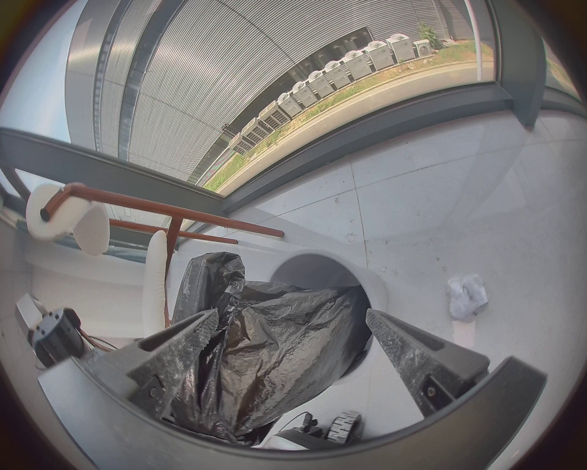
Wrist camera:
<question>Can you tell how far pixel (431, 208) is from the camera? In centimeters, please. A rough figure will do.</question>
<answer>32</answer>
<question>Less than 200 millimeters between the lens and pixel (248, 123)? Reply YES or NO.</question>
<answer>NO</answer>
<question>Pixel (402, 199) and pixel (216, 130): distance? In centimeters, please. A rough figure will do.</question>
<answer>66</answer>
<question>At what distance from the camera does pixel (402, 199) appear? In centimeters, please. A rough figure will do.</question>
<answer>38</answer>
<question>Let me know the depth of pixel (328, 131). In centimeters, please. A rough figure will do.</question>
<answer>51</answer>
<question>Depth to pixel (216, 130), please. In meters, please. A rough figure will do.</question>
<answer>0.49</answer>
